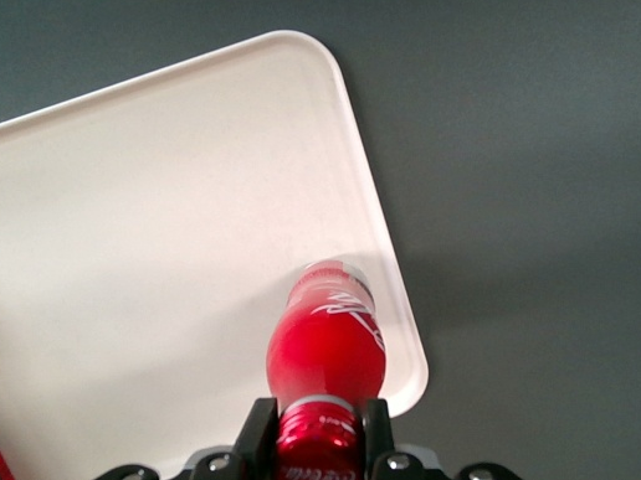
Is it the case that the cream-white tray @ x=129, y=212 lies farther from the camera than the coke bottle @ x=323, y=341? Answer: Yes
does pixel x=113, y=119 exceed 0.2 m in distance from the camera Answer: Yes
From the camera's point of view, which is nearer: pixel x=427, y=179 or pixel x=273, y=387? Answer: Pixel x=273, y=387 is nearer.
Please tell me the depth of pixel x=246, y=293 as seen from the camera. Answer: Roughly 0.323 m from the viewpoint.
